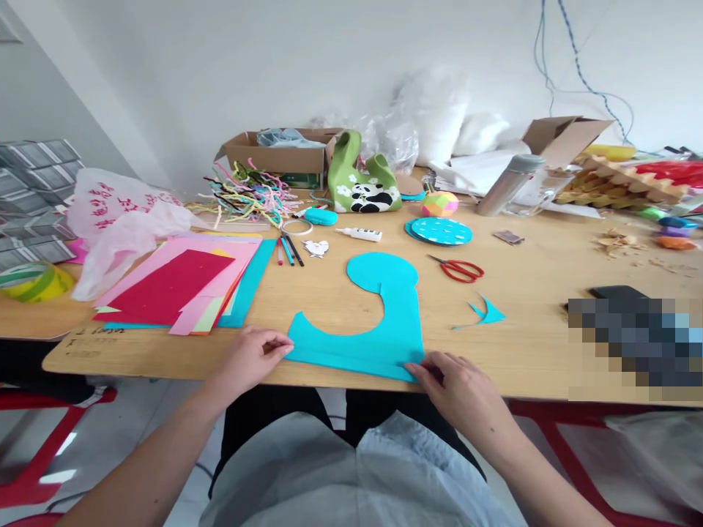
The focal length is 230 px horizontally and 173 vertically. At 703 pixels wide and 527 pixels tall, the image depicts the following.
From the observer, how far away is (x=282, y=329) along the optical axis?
37.1 centimetres

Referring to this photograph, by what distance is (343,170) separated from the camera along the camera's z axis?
0.667 m

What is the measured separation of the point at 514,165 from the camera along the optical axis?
2.049ft

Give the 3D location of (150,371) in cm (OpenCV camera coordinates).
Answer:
(-29.8, 21.2, 29.9)

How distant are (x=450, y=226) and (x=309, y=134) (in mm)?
713

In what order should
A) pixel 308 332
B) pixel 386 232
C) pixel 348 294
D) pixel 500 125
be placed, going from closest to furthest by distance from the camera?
pixel 308 332 < pixel 348 294 < pixel 386 232 < pixel 500 125

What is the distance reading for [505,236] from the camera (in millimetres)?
657

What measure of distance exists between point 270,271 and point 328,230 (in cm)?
22.8

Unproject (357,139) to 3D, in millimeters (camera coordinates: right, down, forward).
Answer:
(13, -462, 655)

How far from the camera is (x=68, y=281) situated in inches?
15.81

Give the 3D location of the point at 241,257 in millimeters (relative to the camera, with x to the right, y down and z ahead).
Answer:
(-251, -17, 491)

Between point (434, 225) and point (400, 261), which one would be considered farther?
point (434, 225)

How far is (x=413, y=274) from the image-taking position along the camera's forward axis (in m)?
0.505

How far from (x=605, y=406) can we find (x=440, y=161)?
3.809 feet

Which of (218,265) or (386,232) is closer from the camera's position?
(218,265)

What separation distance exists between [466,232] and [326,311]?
18.02 inches

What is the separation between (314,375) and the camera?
1.049 ft

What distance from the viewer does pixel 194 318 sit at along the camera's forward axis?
361 millimetres

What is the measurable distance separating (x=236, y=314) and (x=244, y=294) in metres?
0.055

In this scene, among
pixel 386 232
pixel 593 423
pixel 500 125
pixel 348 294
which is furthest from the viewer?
pixel 500 125

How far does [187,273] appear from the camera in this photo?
1.444 ft

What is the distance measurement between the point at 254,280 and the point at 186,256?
7.78 inches

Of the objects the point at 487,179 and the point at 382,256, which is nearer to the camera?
the point at 382,256
